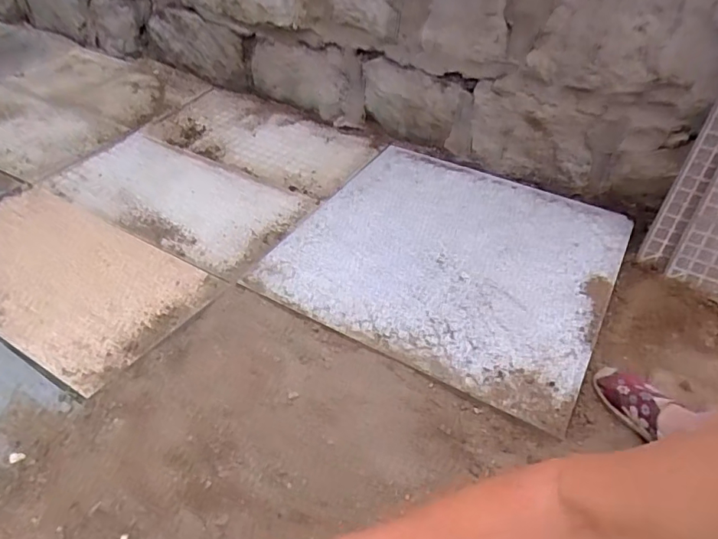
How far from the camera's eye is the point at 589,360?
84.7cm

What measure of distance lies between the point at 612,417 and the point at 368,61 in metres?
1.004

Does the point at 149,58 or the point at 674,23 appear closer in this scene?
the point at 674,23

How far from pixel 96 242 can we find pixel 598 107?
1101mm

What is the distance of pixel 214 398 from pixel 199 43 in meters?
1.280

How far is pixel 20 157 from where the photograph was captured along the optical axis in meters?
1.300

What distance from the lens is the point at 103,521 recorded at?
0.623 m

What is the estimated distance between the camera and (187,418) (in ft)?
2.435

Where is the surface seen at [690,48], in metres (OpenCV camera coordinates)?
(0.669, -0.445, 1.018)

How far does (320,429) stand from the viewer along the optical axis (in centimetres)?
74.1

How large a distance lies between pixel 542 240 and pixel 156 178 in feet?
3.003

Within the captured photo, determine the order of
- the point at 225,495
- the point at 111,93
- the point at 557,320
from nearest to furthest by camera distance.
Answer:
1. the point at 225,495
2. the point at 557,320
3. the point at 111,93

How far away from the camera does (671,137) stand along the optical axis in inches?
41.69

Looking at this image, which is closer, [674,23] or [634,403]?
[634,403]

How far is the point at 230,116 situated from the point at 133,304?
77.8cm

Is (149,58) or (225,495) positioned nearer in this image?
(225,495)

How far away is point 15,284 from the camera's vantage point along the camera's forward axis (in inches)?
36.98

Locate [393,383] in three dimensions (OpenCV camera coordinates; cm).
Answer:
(5.5, 18.4, 81.4)

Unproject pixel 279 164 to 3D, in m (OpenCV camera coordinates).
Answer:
(-0.209, -0.275, 1.317)

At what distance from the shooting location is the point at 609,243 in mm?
1098

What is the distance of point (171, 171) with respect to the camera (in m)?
1.259

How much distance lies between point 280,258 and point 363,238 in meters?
0.178

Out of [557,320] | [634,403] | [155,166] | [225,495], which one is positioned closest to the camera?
[225,495]
